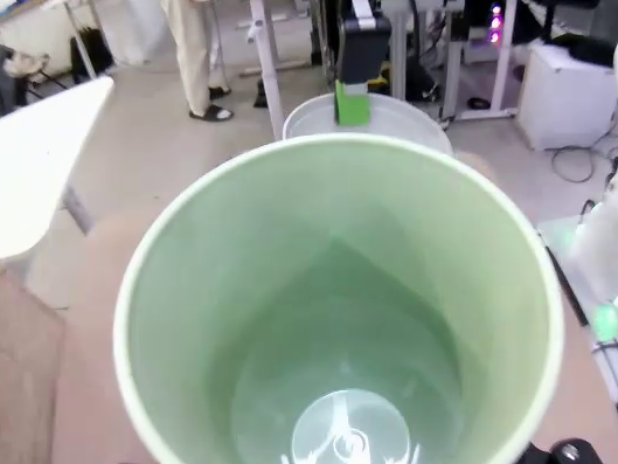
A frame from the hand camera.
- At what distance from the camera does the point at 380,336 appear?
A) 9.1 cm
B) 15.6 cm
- B) 15.6 cm
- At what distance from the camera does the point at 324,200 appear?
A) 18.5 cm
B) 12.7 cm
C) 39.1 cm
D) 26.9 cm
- B) 12.7 cm
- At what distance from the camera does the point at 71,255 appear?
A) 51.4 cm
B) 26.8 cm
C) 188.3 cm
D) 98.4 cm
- C) 188.3 cm
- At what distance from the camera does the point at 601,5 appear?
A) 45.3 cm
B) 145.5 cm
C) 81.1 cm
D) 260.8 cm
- D) 260.8 cm
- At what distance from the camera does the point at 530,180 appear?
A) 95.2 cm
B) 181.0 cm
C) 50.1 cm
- B) 181.0 cm
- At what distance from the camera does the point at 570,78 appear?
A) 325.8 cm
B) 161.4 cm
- B) 161.4 cm
